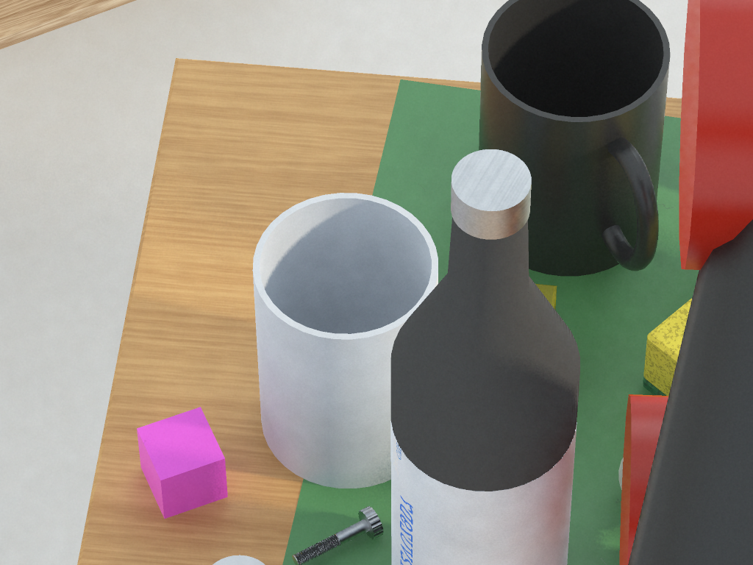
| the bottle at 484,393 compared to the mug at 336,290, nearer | bottle |
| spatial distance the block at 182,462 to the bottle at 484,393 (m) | 0.24 |
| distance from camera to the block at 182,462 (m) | 1.53 |
